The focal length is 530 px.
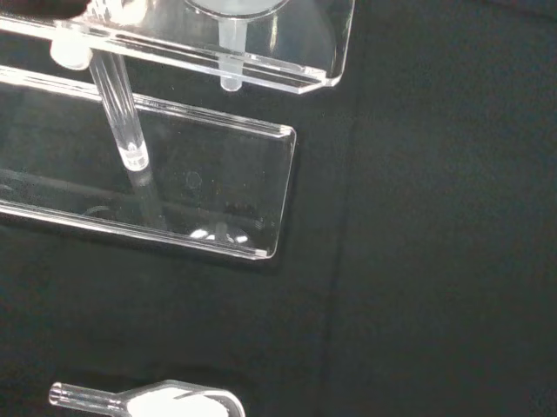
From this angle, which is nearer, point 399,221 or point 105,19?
point 105,19

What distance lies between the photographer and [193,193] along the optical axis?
34.8cm

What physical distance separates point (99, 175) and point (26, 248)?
6.2 centimetres

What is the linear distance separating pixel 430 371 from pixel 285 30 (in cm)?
23.9

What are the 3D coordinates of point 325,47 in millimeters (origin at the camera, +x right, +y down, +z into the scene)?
(14, -53, 175)

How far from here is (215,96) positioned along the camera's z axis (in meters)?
0.38

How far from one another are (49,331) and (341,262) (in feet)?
0.59

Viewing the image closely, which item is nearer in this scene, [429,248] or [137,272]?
[137,272]

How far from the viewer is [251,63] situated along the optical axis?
0.560 ft

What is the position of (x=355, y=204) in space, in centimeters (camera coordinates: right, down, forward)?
(5.1, -0.3, 36.1)

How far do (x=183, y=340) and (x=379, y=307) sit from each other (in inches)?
4.85

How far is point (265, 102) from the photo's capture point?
0.38 m

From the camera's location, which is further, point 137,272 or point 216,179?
point 216,179

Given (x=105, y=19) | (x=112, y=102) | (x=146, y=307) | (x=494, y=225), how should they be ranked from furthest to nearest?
(x=494, y=225), (x=146, y=307), (x=112, y=102), (x=105, y=19)

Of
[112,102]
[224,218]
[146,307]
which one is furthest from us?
[224,218]

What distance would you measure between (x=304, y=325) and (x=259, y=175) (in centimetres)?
10.4

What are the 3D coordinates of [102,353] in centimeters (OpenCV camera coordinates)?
(-10.3, 8.3, 30.8)

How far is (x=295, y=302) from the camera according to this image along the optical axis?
33.3cm

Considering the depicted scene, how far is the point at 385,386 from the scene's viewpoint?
1.059ft

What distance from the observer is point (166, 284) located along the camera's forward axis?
32.6 centimetres

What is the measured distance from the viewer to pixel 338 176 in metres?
0.37

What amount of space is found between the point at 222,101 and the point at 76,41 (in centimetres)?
20.5

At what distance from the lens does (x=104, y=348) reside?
30.8 cm
